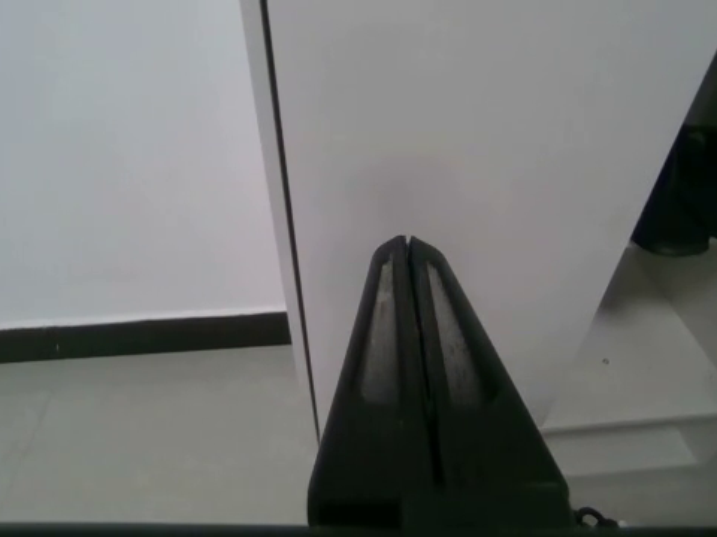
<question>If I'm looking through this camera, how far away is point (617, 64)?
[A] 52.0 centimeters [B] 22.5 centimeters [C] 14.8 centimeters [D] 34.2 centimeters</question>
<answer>[B] 22.5 centimeters</answer>
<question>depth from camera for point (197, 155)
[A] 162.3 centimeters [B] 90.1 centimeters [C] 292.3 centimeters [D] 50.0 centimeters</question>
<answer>[D] 50.0 centimeters</answer>
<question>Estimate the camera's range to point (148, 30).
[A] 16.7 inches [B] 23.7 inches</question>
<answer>[A] 16.7 inches</answer>
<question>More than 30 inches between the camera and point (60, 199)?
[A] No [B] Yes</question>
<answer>[A] No</answer>
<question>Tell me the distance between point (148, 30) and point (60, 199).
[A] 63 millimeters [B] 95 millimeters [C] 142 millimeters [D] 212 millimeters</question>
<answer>[D] 212 millimeters</answer>
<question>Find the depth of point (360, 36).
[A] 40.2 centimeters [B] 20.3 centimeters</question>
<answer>[B] 20.3 centimeters</answer>
